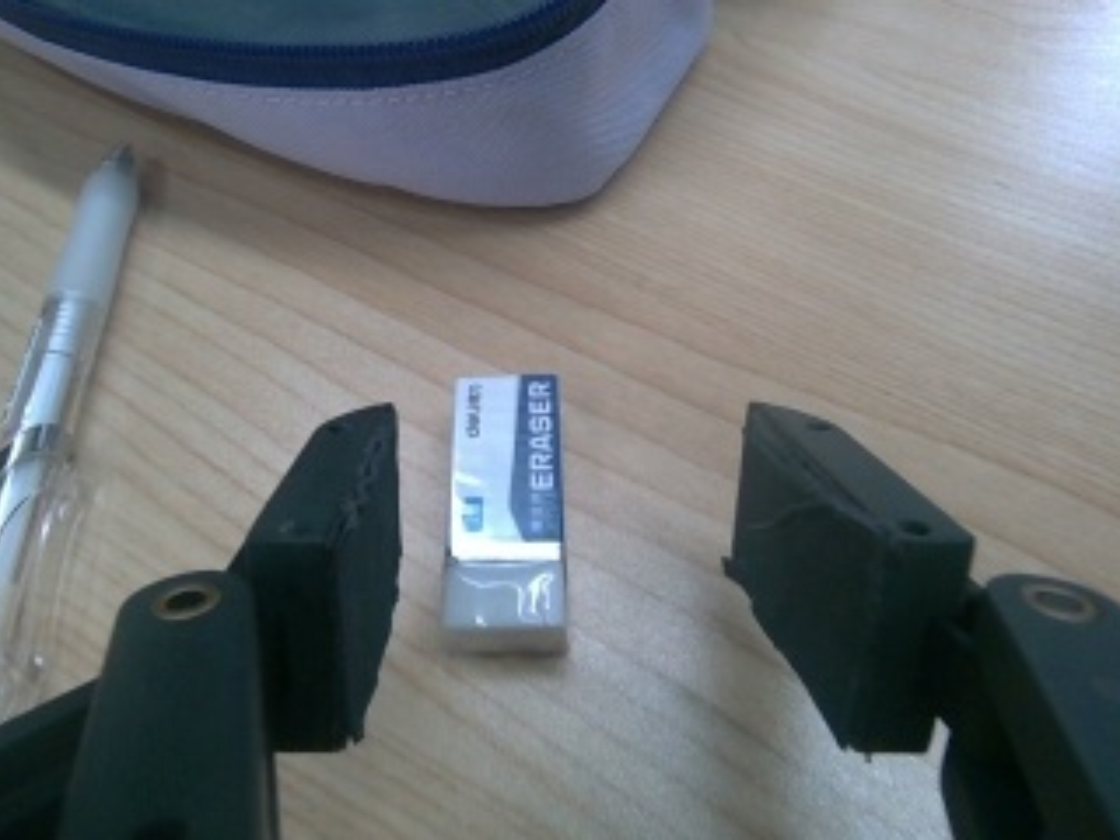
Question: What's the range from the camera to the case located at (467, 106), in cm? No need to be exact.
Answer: It's roughly 14 cm from the lens.

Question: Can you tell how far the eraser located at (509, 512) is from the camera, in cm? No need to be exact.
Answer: About 11 cm from the camera.

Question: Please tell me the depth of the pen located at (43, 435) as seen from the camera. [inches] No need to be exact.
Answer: It's about 5 in away.

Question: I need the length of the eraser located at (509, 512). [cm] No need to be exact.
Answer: Around 4 cm, longest side.

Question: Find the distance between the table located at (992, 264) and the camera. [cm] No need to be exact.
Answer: Depth: 15 cm.

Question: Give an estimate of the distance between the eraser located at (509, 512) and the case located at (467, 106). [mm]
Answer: About 74 mm, straight-line.

